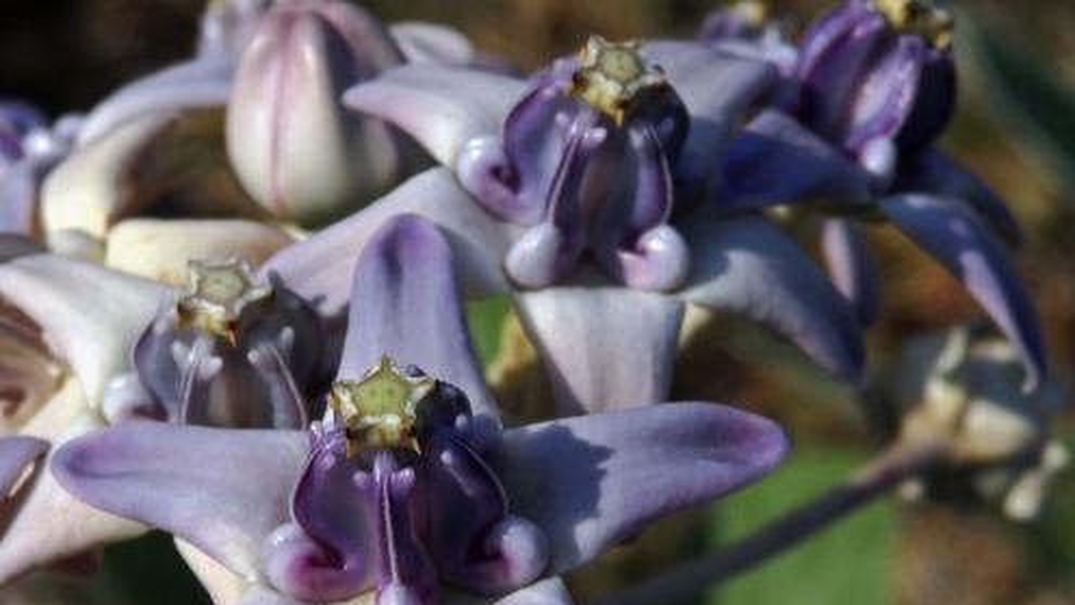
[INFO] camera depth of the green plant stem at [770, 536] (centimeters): 23.5
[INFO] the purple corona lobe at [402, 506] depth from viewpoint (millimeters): 187
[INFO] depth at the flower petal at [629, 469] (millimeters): 189
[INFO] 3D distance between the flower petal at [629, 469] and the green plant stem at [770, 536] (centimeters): 4.8
